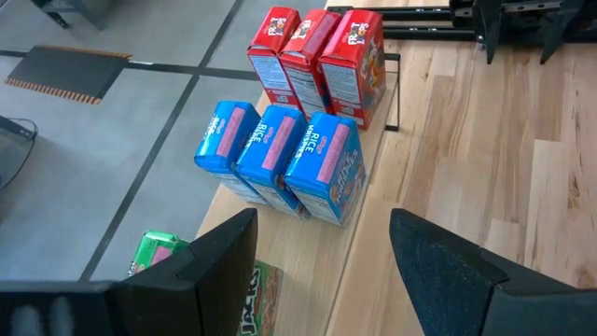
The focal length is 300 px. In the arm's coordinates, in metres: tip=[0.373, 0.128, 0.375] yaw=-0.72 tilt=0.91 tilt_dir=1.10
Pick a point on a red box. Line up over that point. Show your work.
Red box: pixel (305, 46)
Spot straight below the gripper: (391, 311)
Gap right in the picture ≈ -0.037 m
Gap up in the picture ≈ 0.228 m
Picture right, in the arm's axes = (cos(yaw), sin(yaw)) = (cos(-0.72), sin(-0.72)) = (0.752, -0.659)
Picture up, in the arm's axes = (-sin(yaw), cos(yaw)) = (0.659, 0.752)
Move = gap right * picture right + gap up * picture up = -0.037 * (0.752, -0.659) + 0.228 * (0.659, 0.752) = (0.122, 0.196) m
Target = tip + move = (0.373, 0.128) + (0.122, 0.196) = (0.495, 0.324) m
Distance to move = sqrt(0.122^2 + 0.196^2) = 0.231 m
Lined up to begin with (within 0.02 m)? 0.231 >= 0.02, so no
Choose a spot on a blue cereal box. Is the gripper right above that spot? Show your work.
Blue cereal box: pixel (324, 177)
Spot straight below the gripper: (391, 311)
Gap right in the picture ≈ -0.027 m
Gap up in the picture ≈ 0.079 m
Picture right, in the arm's axes = (cos(yaw), sin(yaw)) = (cos(-0.72), sin(-0.72)) = (0.752, -0.659)
Picture up, in the arm's axes = (-sin(yaw), cos(yaw)) = (0.659, 0.752)
Move = gap right * picture right + gap up * picture up = -0.027 * (0.752, -0.659) + 0.079 * (0.659, 0.752) = (0.032, 0.077) m
Target = tip + move = (0.373, 0.128) + (0.032, 0.077) = (0.405, 0.205) m
Distance to move = sqrt(0.032^2 + 0.077^2) = 0.083 m
Lined up (within 0.02 m)? 0.083 >= 0.02, so no
